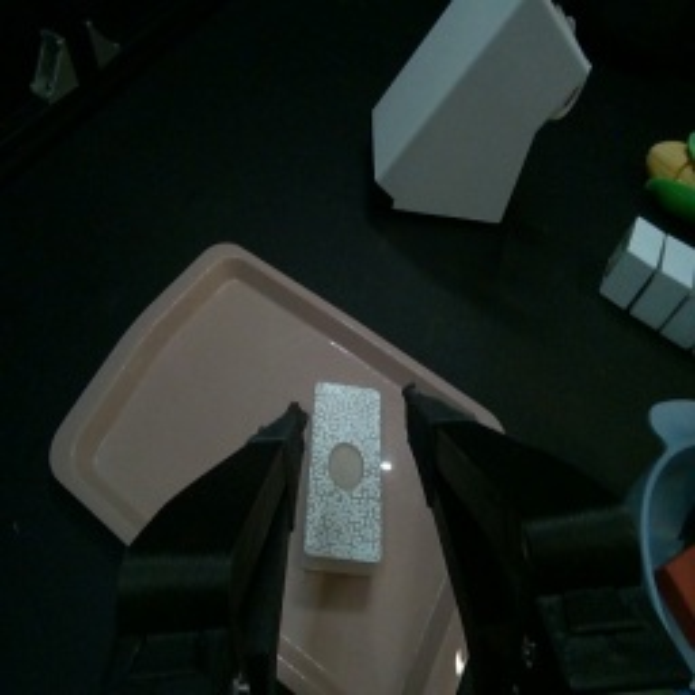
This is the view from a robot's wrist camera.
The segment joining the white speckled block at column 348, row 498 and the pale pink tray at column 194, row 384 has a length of 107 mm.
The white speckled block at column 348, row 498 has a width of 36 mm.
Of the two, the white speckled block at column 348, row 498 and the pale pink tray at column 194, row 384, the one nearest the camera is the white speckled block.
